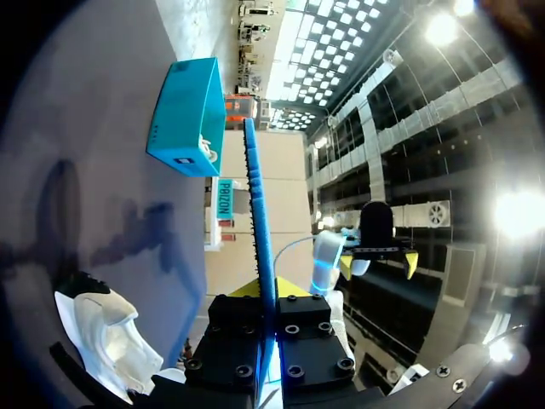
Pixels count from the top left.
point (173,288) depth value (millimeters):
497
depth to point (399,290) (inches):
147.2
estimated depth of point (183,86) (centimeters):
34.7
